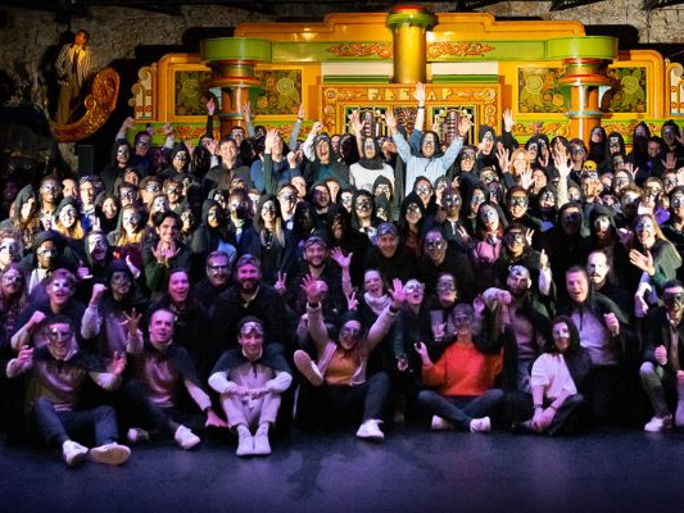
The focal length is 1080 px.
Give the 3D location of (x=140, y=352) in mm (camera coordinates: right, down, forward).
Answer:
(-1066, 507, 5796)

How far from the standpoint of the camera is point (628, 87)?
1262 cm

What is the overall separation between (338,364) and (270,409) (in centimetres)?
60

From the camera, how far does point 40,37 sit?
13.5 m

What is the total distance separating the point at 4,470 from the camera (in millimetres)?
5153

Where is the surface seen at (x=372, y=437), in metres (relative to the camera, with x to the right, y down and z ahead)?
(0.16, 0.94, 5.59)

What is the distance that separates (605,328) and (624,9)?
26.4 ft

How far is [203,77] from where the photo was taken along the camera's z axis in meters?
13.0

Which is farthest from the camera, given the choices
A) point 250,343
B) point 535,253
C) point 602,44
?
point 602,44

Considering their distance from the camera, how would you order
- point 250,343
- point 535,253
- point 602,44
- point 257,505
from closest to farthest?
point 257,505, point 250,343, point 535,253, point 602,44

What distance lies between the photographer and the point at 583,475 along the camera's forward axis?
16.0 ft

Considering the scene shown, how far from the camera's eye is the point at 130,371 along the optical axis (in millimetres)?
5779

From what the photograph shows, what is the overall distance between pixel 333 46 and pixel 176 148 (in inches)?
161

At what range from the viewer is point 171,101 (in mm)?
13033

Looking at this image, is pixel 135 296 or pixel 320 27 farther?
pixel 320 27

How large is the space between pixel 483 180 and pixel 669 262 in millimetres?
2001

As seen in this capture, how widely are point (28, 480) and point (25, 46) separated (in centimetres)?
953

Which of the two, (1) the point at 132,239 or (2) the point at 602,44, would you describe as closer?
(1) the point at 132,239

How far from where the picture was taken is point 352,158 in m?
9.53

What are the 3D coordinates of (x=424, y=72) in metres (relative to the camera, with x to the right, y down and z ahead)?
(0.94, -2.10, 12.26)

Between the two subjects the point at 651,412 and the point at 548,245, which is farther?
the point at 548,245

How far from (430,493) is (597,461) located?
3.21ft

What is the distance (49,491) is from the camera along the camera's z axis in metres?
4.77
